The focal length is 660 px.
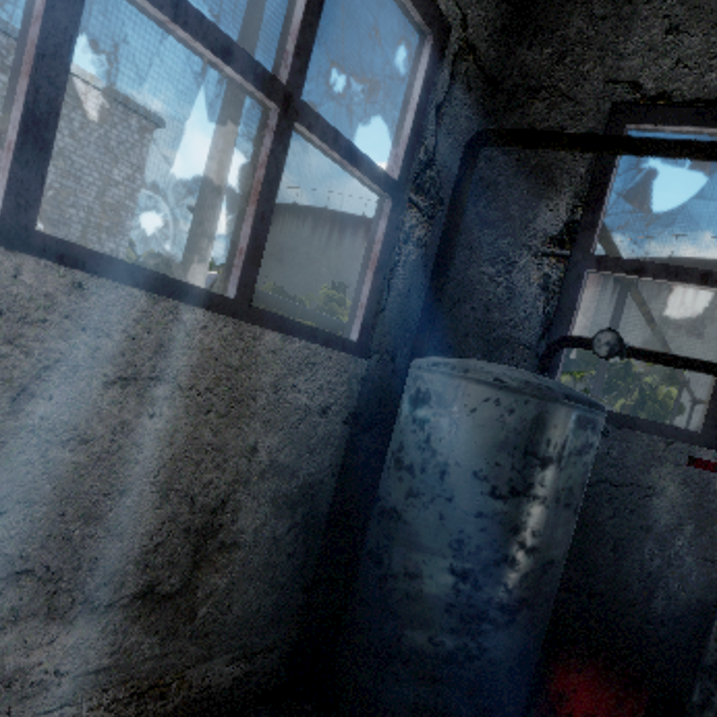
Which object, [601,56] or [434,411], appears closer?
[434,411]

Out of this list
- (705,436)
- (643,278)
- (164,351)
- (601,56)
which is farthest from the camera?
(601,56)

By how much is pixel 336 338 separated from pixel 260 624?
208 centimetres

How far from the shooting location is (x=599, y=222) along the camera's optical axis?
537 cm

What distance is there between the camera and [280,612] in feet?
15.6

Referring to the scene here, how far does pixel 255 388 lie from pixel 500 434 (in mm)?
1514

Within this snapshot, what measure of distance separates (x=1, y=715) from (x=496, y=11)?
5823 millimetres

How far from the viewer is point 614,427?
497 centimetres

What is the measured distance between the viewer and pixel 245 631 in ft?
14.5

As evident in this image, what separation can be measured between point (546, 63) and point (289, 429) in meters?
3.83

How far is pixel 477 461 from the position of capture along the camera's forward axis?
4.02 metres

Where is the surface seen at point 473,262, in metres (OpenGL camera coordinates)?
(1.02, 0.81, -5.82)

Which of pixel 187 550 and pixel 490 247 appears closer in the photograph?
pixel 187 550

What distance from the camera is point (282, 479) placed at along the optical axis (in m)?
4.46

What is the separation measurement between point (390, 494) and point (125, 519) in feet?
5.63

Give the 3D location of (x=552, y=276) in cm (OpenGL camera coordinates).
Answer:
(161, 65, -543)

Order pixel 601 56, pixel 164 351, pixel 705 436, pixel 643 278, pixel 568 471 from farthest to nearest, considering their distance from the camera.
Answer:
pixel 601 56 → pixel 643 278 → pixel 705 436 → pixel 568 471 → pixel 164 351

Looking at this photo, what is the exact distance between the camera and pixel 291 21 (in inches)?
154

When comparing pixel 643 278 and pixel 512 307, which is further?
pixel 512 307

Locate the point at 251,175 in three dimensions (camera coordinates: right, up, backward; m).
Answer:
(-0.57, 0.99, -3.90)

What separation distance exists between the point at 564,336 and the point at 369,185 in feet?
5.85

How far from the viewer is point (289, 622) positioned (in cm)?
486

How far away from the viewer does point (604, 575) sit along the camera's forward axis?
4.82 meters
